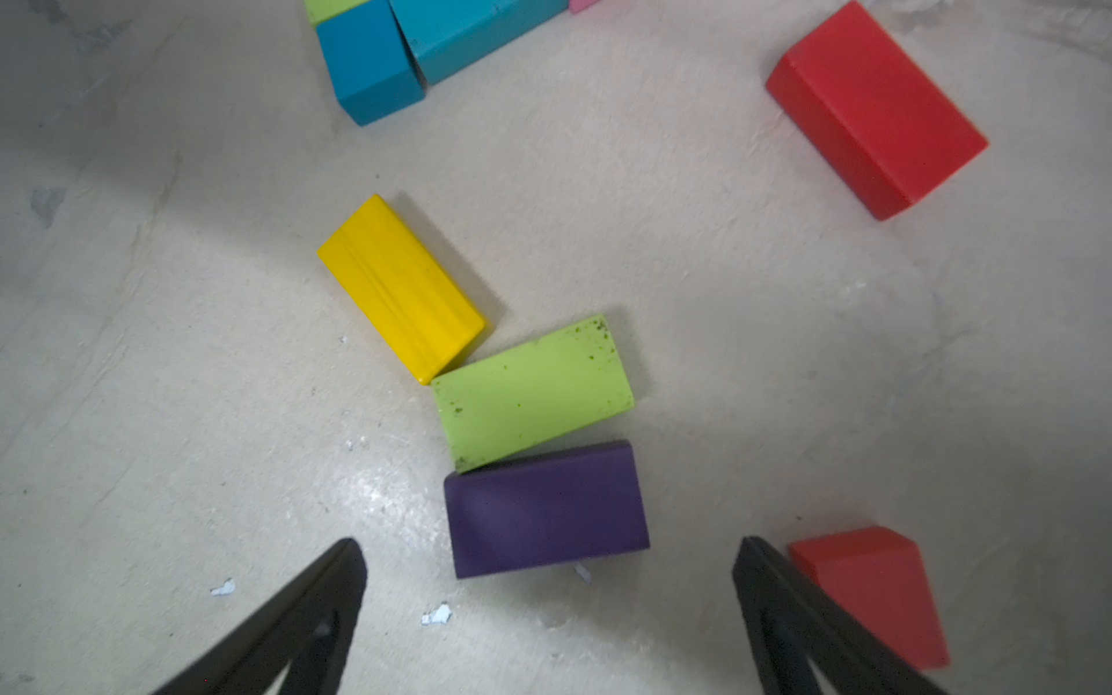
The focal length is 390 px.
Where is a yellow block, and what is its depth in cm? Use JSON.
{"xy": [403, 291], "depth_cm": 13.3}
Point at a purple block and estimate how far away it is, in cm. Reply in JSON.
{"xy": [553, 508], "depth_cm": 12.3}
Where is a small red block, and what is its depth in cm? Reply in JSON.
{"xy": [859, 97], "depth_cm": 12.5}
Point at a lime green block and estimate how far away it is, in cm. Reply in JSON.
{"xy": [553, 384], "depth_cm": 12.5}
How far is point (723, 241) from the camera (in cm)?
13.9
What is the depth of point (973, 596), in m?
0.124
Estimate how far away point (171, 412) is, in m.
0.151
